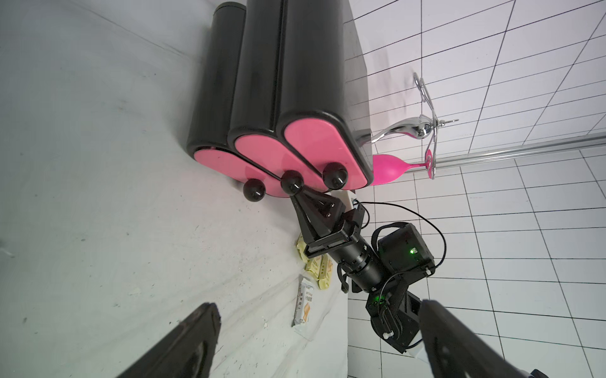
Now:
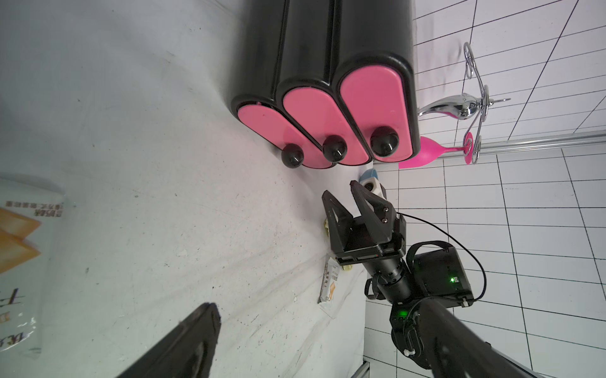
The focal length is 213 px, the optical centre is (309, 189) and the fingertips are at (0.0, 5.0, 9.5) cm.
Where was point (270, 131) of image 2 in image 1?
[230, 169]
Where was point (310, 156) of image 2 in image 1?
[272, 188]
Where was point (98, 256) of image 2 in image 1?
[37, 304]
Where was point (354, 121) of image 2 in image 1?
[305, 159]
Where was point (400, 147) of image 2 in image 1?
[352, 178]
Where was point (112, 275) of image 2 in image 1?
[54, 322]
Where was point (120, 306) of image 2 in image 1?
[61, 353]
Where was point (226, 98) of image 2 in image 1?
[182, 140]
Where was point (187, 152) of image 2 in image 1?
[140, 192]
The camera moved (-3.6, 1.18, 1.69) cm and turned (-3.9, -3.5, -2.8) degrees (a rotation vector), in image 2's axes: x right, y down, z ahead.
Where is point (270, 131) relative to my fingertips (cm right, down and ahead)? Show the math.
Same point in image 1: (230, 169)
Lens distortion: small
With the camera's turn undone = (230, 169) rotated by (3.9, 3.5, 2.8) degrees = (245, 151)
Disparity in x = 245 − 270 = -25 px
Pixels from centre = 245 − 309 = -64 px
Depth = (focal length × move right − pixels from centre × move ahead) / disparity = (213 × (-3.6) − (-64) × 1.69) / (-25) = (-766.8 − (-108.16)) / (-25) = -658.64 / (-25) = 26.3 cm
Right of the camera ≈ -4.9 cm
Down from the camera ≈ -6.7 cm
From the fingertips = (right, down, depth) − fingertips = (-4.9, -6.7, 26.3) − (0.0, 5.0, 9.5) = (-4.9, -11.7, 16.8) cm
Between the fingers? no
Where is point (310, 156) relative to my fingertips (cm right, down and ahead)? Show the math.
Same point in image 1: (272, 188)
Lens distortion: small
With the camera's turn undone = (272, 188) rotated by (3.9, 3.5, 2.8) degrees = (286, 172)
Disparity in x = 286 − 310 = -24 px
Pixels from centre = 286 − 309 = -23 px
Depth = (focal length × move right − pixels from centre × move ahead) / disparity = (213 × (-3.6) − (-23) × 1.69) / (-24) = (-766.8 − (-38.87)) / (-24) = -727.93 / (-24) = 30.3 cm
Right of the camera ≈ 0.1 cm
Down from the camera ≈ -4.4 cm
From the fingertips = (right, down, depth) − fingertips = (0.1, -4.4, 30.3) − (0.0, 5.0, 9.5) = (0.1, -9.4, 20.8) cm
Between the fingers? no
